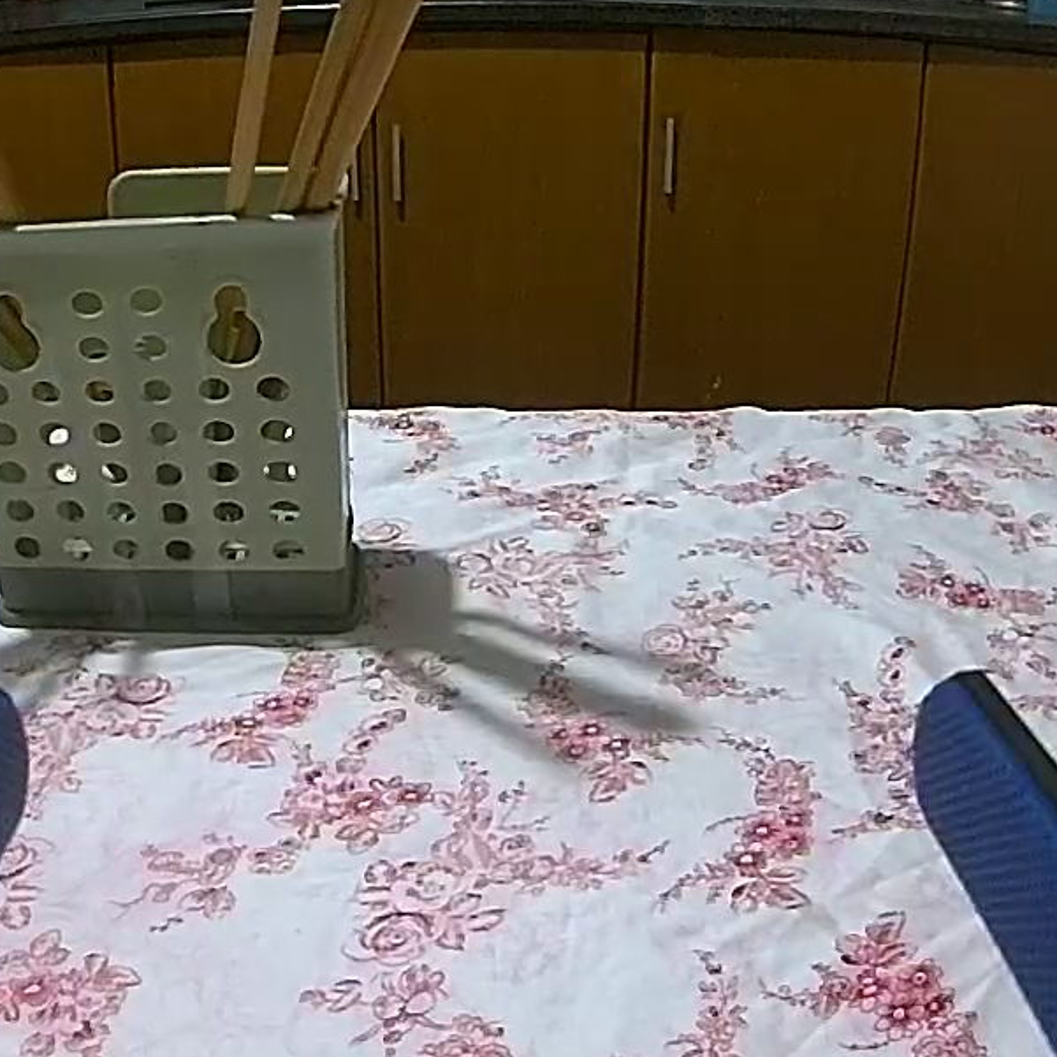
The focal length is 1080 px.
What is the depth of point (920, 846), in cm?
26.0
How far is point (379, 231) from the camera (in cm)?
154.7
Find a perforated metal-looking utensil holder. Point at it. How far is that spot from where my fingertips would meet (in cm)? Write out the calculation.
Where the fingertips would meet: at (483, 688), depth ≈ 12.9 cm
Perforated metal-looking utensil holder: at (143, 375), depth ≈ 32.0 cm
Ahead = object depth - fingertip depth = 32.0 - 12.9 = 19.1 cm
Right of the fingertips ≈ -10.2 cm
Down from the fingertips ≈ -4.1 cm
Distance = √(ahead² + right² + down²) = √(19.1² + (-10.2)² + (-4.1)²) = 22.0 cm
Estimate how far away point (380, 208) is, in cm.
153.3
